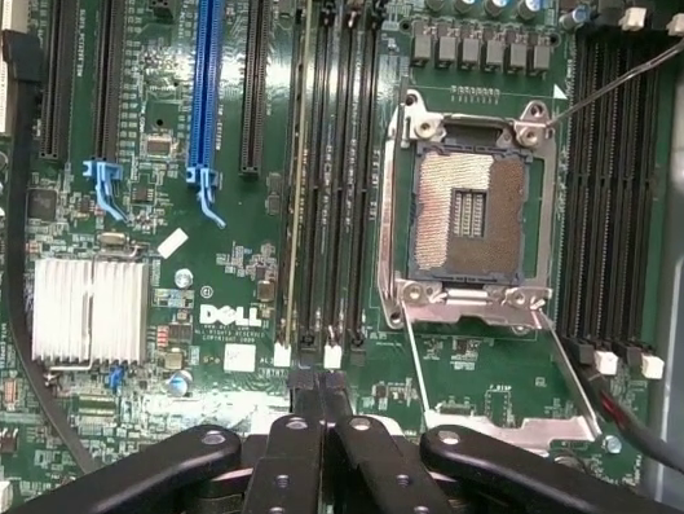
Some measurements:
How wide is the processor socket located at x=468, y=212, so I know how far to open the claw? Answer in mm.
48 mm
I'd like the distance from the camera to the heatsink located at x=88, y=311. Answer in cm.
20.9 cm
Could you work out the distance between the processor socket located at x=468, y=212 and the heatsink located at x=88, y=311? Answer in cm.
16.6 cm
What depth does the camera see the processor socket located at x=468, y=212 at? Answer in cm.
22.1 cm
